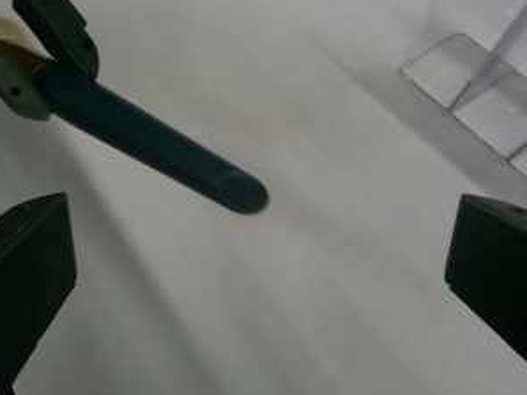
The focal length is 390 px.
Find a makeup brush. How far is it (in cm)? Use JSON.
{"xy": [85, 105], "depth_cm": 13.1}
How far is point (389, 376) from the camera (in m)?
0.17
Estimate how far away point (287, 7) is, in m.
0.28
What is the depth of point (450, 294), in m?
0.19
